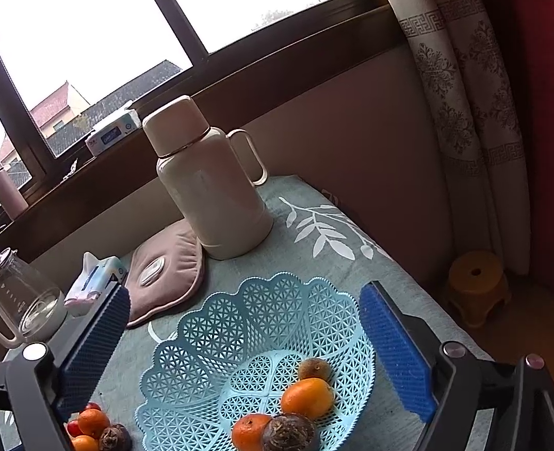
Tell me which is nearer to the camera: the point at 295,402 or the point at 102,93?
the point at 295,402

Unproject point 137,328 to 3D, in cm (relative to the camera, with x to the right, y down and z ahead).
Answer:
(-20.4, 15.8, 42.6)

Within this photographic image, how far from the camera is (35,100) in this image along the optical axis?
0.643 meters

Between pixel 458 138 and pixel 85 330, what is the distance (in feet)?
2.928

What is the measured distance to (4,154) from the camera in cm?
66.6

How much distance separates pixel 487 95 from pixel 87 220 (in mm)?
1047

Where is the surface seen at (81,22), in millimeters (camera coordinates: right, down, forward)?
(-512, -540, 601)

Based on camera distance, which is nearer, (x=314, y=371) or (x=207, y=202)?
(x=314, y=371)

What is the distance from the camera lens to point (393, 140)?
0.811 meters

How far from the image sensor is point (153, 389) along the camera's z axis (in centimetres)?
26.4

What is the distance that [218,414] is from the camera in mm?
267

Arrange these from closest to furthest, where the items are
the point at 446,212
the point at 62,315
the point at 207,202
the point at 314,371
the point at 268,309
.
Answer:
the point at 314,371
the point at 268,309
the point at 207,202
the point at 62,315
the point at 446,212

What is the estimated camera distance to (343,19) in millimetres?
752

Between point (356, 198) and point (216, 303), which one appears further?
point (356, 198)

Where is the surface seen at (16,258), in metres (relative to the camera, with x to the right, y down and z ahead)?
(-0.542, 0.083, 0.502)

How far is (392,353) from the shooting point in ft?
0.303

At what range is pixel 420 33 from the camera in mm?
615

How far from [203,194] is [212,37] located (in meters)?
0.514

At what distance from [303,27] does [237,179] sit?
0.555m

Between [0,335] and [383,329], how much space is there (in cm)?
71.8

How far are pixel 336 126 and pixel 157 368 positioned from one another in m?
0.665

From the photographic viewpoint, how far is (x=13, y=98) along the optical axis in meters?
0.603

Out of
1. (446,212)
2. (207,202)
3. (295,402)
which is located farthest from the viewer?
(446,212)
